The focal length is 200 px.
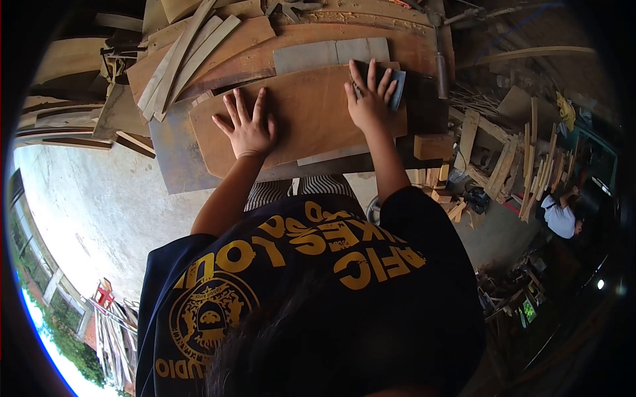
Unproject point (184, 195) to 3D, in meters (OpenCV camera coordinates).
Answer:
(-1.045, -0.028, 1.321)

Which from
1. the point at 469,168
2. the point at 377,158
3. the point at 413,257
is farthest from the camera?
the point at 469,168

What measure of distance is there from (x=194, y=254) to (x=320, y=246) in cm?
15.2

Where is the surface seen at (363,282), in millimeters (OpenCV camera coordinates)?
(41, 79, 179)

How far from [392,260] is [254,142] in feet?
1.097

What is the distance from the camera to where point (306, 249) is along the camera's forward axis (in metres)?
0.195

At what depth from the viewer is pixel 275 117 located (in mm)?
401

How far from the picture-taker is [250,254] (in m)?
0.173

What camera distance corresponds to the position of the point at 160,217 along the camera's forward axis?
1.372 metres

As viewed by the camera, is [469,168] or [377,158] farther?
[469,168]

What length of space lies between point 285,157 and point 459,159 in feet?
4.883

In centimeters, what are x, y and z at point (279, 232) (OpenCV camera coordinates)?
(-4.6, 3.8, 22.8)

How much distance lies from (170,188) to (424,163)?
0.787m

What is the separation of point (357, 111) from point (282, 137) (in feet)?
0.564

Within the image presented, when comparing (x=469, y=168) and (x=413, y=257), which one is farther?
(x=469, y=168)

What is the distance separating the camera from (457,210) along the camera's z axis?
5.393ft

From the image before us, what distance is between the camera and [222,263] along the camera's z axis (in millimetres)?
159

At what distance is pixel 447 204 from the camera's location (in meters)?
1.482

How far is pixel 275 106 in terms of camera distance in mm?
390

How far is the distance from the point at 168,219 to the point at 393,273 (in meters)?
1.827

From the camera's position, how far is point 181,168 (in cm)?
48.9

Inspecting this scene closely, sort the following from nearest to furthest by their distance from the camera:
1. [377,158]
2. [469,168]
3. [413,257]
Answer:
[413,257] < [377,158] < [469,168]
